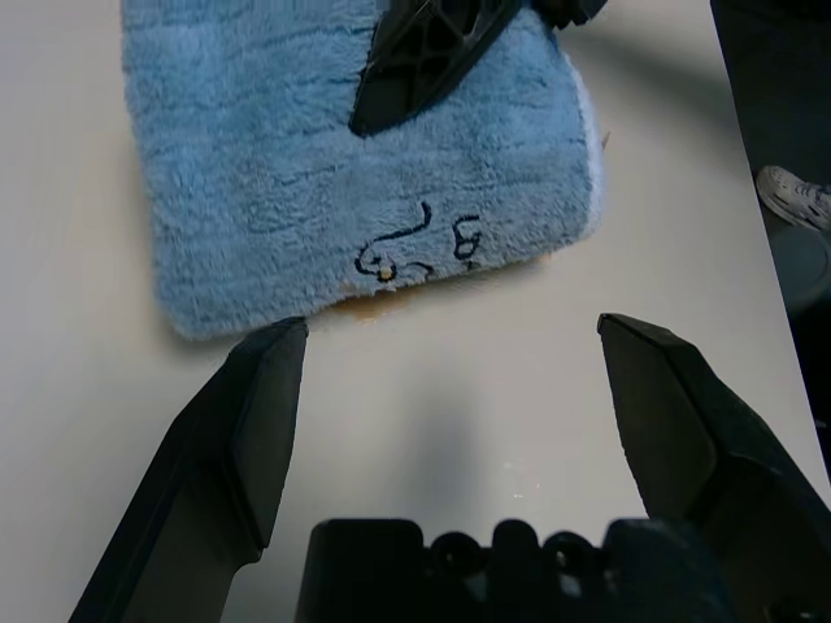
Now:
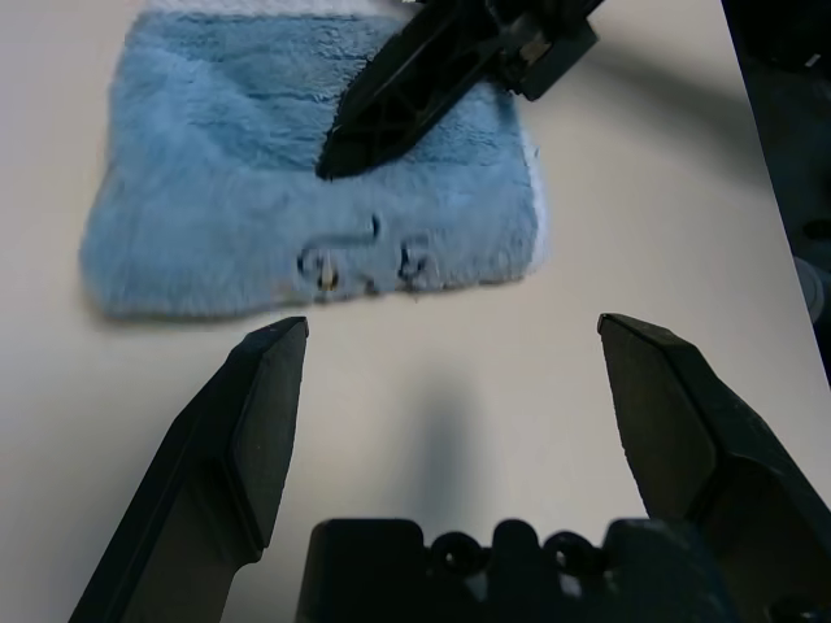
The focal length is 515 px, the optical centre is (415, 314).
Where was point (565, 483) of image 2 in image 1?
[574, 482]
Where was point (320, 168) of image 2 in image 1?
moved
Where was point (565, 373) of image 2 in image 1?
[574, 370]
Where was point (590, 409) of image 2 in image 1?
[600, 407]
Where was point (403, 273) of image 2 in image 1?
moved
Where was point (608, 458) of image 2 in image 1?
[619, 456]
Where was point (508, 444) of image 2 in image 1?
[515, 444]
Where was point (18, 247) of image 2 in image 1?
[38, 264]
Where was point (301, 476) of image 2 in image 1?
[309, 479]
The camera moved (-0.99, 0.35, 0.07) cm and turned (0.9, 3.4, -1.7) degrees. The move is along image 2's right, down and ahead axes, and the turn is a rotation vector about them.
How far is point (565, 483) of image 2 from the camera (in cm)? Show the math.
Same point in image 1: (574, 482)
Lens distortion: small
Corrected for the turn = (574, 482) rotated by (-0.9, -3.4, 1.7) degrees = (537, 492)
Parallax in x = 537 - 565 = -28 px
Pixels from centre = 537 - 415 = 122 px
Depth = (focal length * move right - pixels from centre * move ahead) / parallax = (515 * (-0.99) - 122 * 0.07) / (-28) = (-509.85 - 8.54) / (-28) = -518.39 / (-28) = 18.5 cm
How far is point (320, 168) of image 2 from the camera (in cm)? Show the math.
Same point in image 1: it moved, so can't triangulate
Depth: about 19.5 cm
